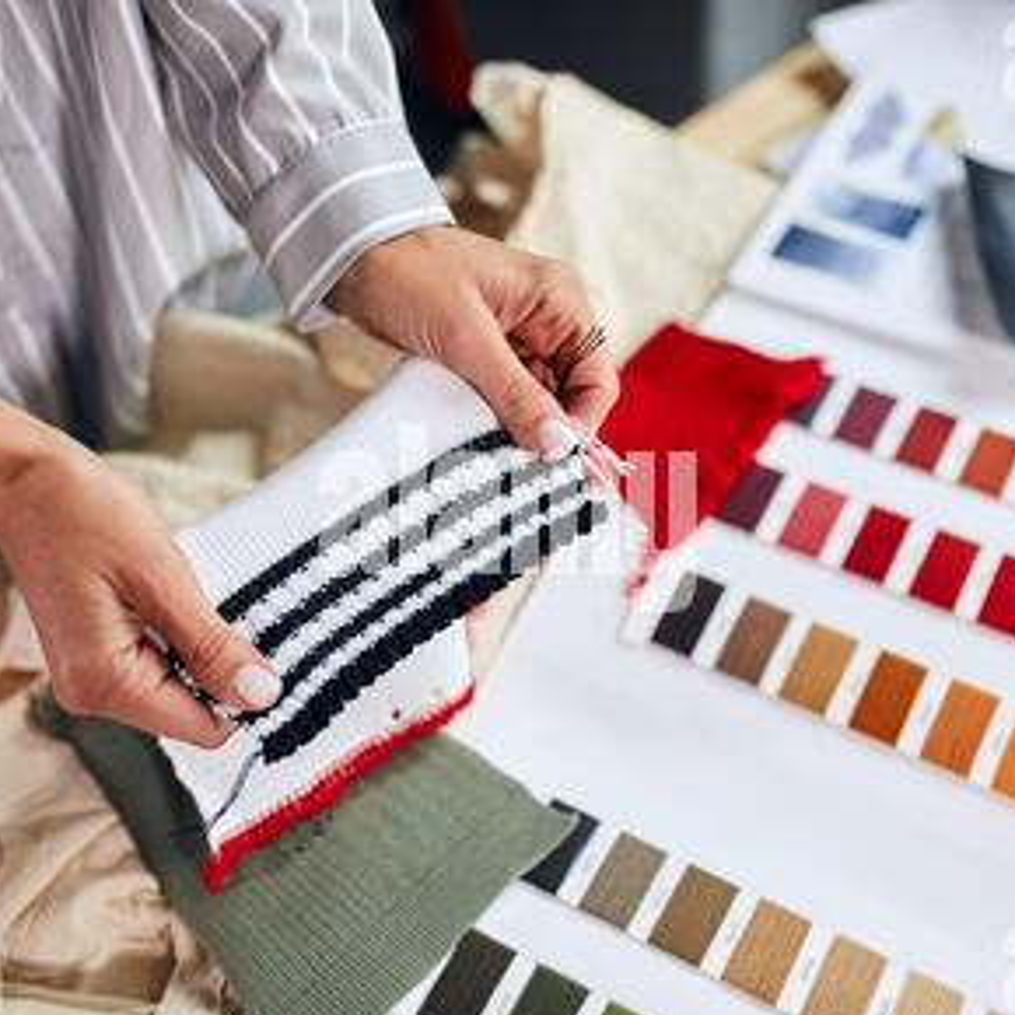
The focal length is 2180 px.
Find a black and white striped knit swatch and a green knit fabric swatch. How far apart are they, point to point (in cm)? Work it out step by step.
Black and white striped knit swatch: pixel (369, 593), depth: about 74.5 cm
Green knit fabric swatch: pixel (330, 876), depth: about 77.6 cm
Offset in the image plane: about 10.3 cm
Depth offset = 77.6 - 74.5 = 3.1 cm
Distance = sqrt(offset in the image plane^2 + depth offset^2) = sqrt(10.3^2 + 3.1^2) = 10.8 cm
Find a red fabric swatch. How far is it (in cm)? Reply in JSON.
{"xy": [698, 421], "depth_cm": 90.0}
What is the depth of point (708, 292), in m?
0.967
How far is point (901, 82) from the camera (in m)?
1.041
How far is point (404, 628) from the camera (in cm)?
74.9
